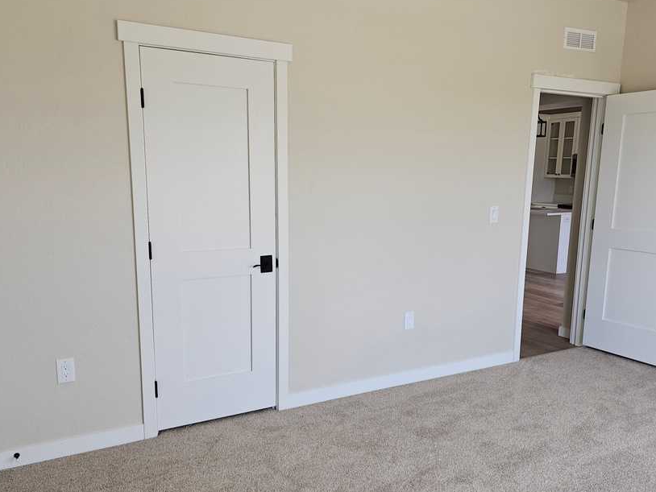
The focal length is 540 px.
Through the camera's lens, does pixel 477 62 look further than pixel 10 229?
Yes

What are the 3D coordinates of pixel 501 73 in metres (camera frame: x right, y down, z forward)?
(1.19, -1.18, 3.73)

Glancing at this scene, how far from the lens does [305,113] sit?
10.3 ft

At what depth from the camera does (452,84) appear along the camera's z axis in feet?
11.7

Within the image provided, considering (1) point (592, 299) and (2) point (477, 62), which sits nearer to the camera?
(2) point (477, 62)

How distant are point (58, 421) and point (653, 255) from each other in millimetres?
4041

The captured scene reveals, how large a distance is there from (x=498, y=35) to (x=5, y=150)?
120 inches

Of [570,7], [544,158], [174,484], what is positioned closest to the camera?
[174,484]

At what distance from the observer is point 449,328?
12.6 feet

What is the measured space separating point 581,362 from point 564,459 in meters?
1.61

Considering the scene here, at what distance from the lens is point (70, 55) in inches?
100

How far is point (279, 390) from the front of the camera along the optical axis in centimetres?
328

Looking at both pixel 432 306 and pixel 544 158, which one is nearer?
pixel 432 306

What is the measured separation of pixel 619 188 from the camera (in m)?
4.12

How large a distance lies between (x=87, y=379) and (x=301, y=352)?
47.7 inches

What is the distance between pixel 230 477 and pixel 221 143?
1.71 meters

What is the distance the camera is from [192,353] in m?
3.01

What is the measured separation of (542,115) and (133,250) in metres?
7.64

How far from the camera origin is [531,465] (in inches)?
104

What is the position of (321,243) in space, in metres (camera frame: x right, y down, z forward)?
(-0.04, -0.01, 3.28)

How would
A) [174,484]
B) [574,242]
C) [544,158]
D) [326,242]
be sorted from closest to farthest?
[174,484]
[326,242]
[574,242]
[544,158]

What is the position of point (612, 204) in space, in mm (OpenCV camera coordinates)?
(2220, -324, 4168)

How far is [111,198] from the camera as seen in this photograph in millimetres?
2698
